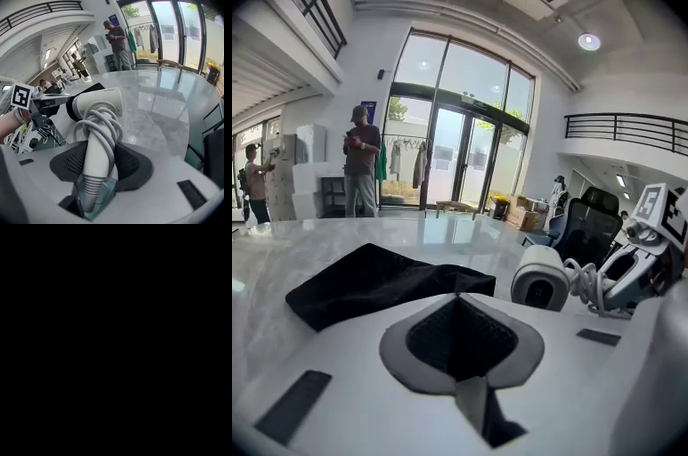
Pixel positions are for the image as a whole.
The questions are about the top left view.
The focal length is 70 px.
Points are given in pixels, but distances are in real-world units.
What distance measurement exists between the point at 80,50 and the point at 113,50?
7.109ft

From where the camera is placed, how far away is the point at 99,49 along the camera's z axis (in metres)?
1.945

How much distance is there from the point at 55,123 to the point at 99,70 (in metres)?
3.070

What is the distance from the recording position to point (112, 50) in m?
1.351

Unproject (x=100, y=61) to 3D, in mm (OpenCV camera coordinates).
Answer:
(-419, -2085, 2260)

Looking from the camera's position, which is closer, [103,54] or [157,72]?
[157,72]

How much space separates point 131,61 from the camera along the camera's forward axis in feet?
7.101

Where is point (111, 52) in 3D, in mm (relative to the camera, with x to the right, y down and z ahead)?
(49, -2430, 2145)

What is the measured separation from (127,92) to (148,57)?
9.358 ft

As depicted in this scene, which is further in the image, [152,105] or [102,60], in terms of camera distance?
[102,60]

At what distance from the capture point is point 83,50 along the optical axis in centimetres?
210.9

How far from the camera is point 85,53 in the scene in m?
2.242

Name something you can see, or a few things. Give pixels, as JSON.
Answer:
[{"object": "hair dryer", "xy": [98, 103]}]

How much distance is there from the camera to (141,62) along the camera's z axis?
7.438 feet

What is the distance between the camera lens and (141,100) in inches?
12.00

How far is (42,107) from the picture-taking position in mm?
164

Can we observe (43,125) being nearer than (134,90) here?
Yes

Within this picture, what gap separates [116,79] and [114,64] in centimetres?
274.7
